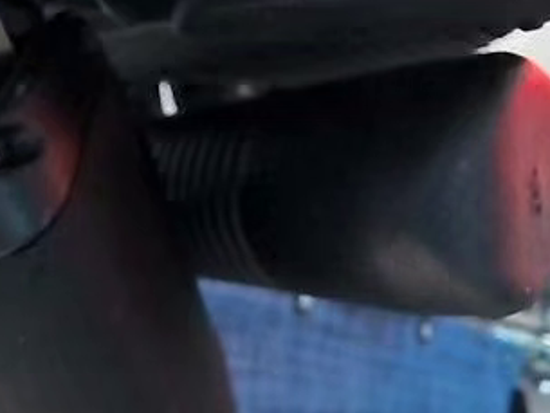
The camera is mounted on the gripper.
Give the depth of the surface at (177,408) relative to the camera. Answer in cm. around 7.2 centimetres
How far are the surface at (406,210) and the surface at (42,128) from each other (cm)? around 5.0 centimetres
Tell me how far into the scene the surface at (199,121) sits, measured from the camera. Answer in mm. around 94 millimetres
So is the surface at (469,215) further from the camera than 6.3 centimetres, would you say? yes
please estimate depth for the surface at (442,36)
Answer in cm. around 7.4 centimetres
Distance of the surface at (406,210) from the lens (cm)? around 8.0 centimetres
